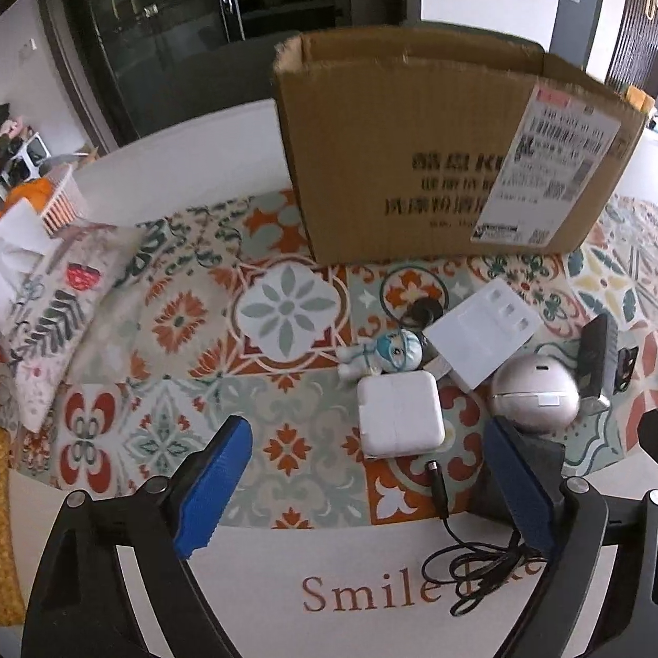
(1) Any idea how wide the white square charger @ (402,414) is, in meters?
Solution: about 0.044 m
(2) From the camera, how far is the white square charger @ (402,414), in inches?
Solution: about 6.5 in
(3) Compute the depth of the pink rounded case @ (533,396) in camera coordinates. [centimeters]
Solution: about 16.4 cm
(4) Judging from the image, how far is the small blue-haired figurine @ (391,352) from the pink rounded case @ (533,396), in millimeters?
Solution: about 87 mm
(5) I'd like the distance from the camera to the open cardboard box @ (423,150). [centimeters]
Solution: about 15.4 cm
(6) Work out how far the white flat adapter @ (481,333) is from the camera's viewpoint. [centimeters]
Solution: about 19.7 cm
